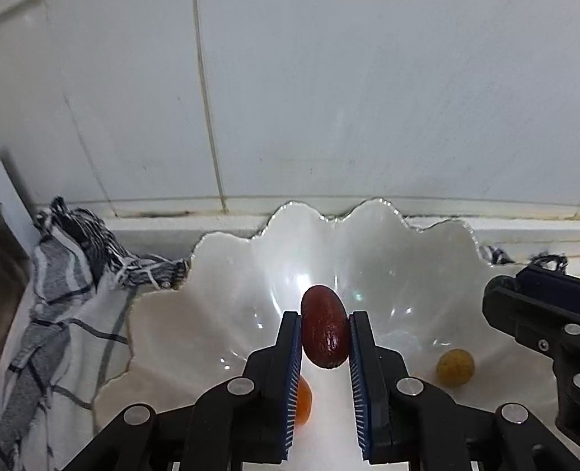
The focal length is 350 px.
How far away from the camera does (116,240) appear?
0.272 meters

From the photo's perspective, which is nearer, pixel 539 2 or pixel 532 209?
pixel 539 2

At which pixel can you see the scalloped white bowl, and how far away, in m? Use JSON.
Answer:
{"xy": [228, 261], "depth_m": 0.220}

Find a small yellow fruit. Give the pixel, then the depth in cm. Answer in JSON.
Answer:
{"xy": [455, 367], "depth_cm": 19.3}

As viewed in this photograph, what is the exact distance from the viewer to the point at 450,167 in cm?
23.6

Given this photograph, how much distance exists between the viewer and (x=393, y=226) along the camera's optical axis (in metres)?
0.239

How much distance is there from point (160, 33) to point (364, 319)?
19.0 cm

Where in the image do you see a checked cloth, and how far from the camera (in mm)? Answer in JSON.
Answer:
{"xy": [65, 278], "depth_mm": 234}

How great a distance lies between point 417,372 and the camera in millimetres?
212

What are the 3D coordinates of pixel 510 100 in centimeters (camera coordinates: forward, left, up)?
(18.9, -15.0, 9.4)

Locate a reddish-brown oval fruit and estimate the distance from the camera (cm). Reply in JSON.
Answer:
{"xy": [324, 326], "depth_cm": 11.3}

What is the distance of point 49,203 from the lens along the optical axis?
0.888 feet

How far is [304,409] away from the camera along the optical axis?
0.594 ft

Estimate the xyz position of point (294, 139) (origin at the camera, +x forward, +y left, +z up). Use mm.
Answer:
(226, -3, 65)

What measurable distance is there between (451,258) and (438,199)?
0.055 m

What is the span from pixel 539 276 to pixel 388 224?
124 mm

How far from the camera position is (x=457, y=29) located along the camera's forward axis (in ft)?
0.524

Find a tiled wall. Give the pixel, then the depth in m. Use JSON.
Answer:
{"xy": [440, 49], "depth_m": 0.171}

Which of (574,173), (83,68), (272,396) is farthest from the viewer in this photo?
(574,173)

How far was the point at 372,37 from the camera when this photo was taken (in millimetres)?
171

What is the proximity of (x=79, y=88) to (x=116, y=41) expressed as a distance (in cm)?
4.7

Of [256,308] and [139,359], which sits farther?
[256,308]
